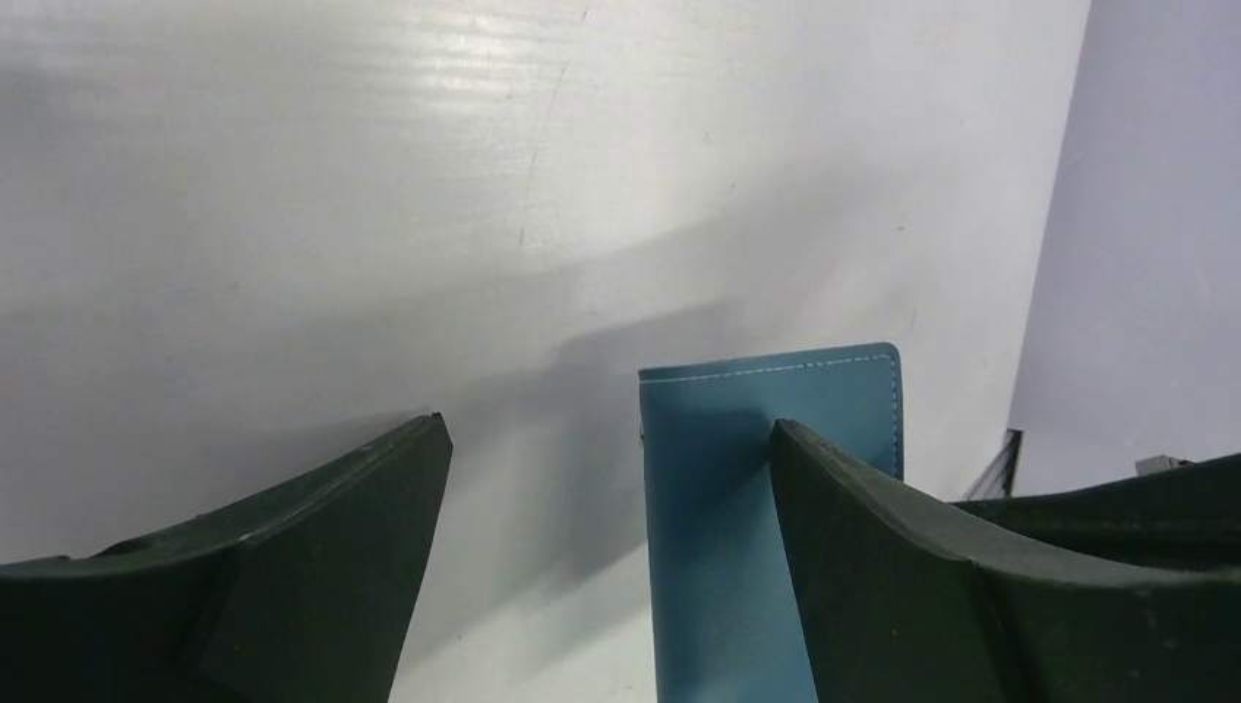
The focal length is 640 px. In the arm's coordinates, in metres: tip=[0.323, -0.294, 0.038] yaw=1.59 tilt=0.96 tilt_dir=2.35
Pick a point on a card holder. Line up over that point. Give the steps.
Card holder: pixel (725, 498)
Spot straight below the gripper: (525, 395)
Gap right in the image ≈ 0.018 m
Gap up in the image ≈ -0.017 m
Image right, in the arm's axes = (cos(yaw), sin(yaw)) = (cos(1.59), sin(1.59)) = (-0.019, 1.000)
Image up, in the arm's axes = (-sin(yaw), cos(yaw)) = (-1.000, -0.019)
Move = gap right * image right + gap up * image up = 0.018 * (-0.019, 1.000) + (-0.017) * (-1.000, -0.019) = (0.017, 0.018) m
Target = tip + move = (0.323, -0.294) + (0.017, 0.018) = (0.340, -0.276) m
Length of the move = sqrt(0.017^2 + 0.018^2) = 0.025 m
Lined up before the move (within 0.02 m)? 0.025 >= 0.02, so no
